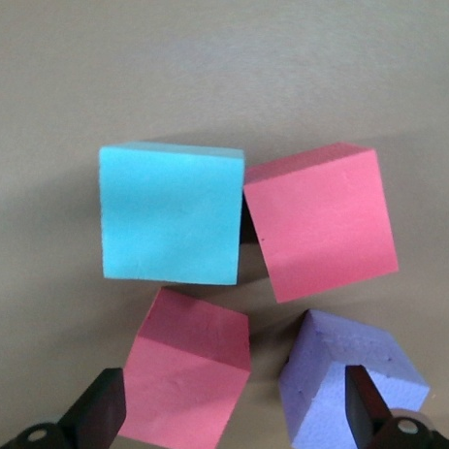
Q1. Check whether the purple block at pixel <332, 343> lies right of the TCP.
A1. Yes.

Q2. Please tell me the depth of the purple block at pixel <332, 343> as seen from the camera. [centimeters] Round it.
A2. 20

